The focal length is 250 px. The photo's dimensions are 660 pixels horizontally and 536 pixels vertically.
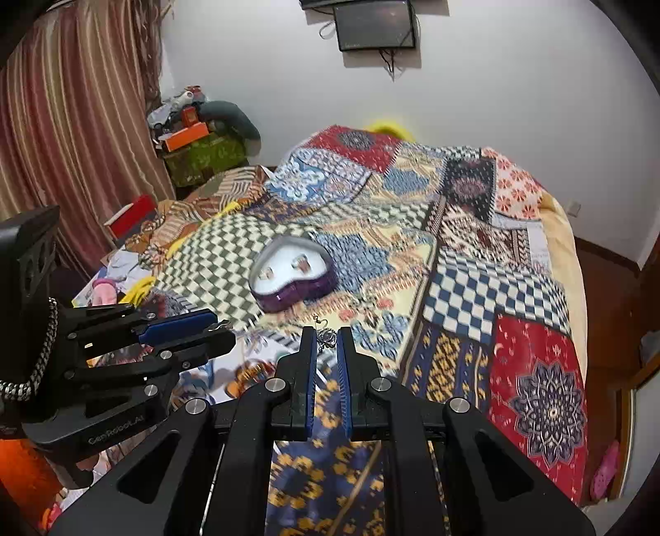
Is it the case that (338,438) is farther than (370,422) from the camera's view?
Yes

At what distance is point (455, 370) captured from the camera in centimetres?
20.1

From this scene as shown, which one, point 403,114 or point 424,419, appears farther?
point 403,114

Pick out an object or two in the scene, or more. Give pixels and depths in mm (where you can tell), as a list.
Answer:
- small silver earring [327, 336]
- wall-mounted screen [375, 24]
- patchwork bedspread [474, 288]: 252 mm

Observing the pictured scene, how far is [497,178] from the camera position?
501 mm

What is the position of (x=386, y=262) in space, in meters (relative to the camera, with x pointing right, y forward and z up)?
(0.077, 0.300, 0.012)

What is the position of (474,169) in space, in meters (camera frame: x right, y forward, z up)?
(0.404, 0.546, 0.274)

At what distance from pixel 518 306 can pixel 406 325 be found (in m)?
0.156

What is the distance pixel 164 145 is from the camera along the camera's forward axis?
1.299 m

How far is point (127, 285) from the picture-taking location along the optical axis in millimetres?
635

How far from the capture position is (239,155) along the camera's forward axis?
5.396 ft

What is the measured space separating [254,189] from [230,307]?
0.836 m

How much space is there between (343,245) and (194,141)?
146.5 cm

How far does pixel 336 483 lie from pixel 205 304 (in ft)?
0.867

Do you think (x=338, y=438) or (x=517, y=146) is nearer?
(x=338, y=438)

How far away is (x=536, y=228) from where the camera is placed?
0.394 metres

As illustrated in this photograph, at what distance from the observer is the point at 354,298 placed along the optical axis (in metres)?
0.252

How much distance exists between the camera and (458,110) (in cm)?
96.9
